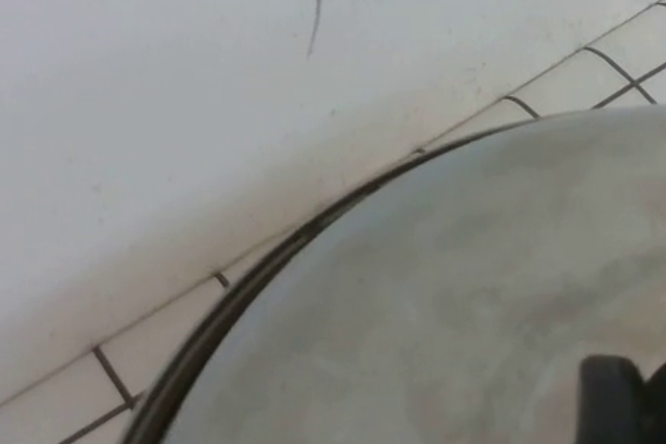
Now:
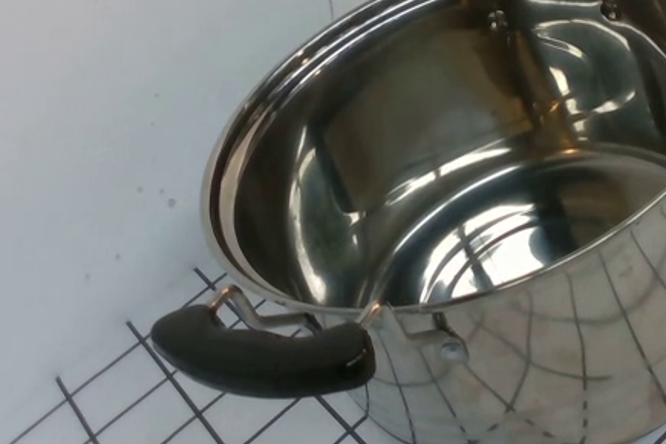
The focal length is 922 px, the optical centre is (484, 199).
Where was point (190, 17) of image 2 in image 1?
[67, 37]
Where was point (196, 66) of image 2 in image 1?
[57, 120]
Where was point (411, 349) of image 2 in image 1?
out of view
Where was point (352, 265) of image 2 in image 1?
out of view
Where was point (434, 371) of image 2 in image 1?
out of view
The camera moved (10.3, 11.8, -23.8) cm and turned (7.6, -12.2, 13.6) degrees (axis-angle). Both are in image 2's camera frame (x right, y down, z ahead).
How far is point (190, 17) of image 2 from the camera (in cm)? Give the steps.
In image 1: (67, 37)
Lens distortion: small
Corrected for the turn = (67, 37) rotated by (-7.6, 12.2, -13.6) degrees = (277, 239)
Disparity in y = 239 - 17 = 222 px
Pixels from centre = 239 - 199 = 40 px
Depth = (focal length * move down - pixels from centre * move ahead) / disparity = (922 * 11.8 - 40 * (-23.8)) / 222 = (10879.6 - (-952)) / 222 = 11831.6 / 222 = 53.3 cm
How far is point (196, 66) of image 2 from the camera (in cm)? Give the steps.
In image 1: (57, 120)
Lens distortion: small
Corrected for the turn = (57, 120) rotated by (-7.6, 12.2, -13.6) degrees = (282, 317)
Disparity in y = 317 - 66 = 251 px
Pixels from centre = 317 - 199 = 118 px
Depth = (focal length * move down - pixels from centre * move ahead) / disparity = (922 * 11.8 - 118 * (-23.8)) / 251 = (10879.6 - (-2808.4)) / 251 = 13688 / 251 = 54.5 cm
